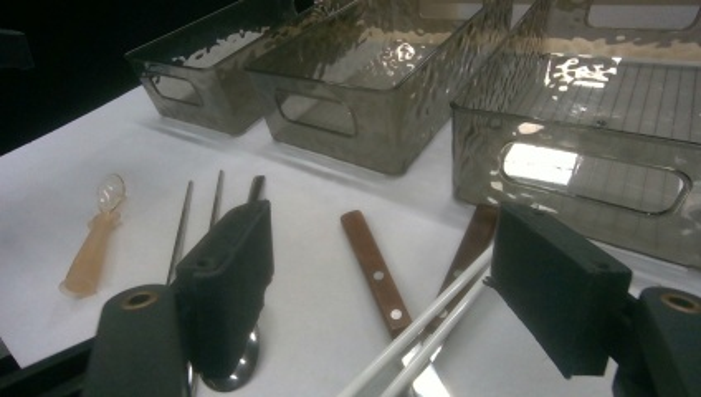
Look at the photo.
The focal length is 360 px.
Q1. Is pixel (399,103) or is pixel (511,90) the farther one from the camera?
A1. Pixel (511,90).

Q2. Of the two, pixel (663,234) and pixel (293,154), which one is farther back?
A2. Pixel (293,154).

Q3. If you measured from the camera, would pixel (635,146) or pixel (528,177) be closer?
A3. Pixel (635,146).

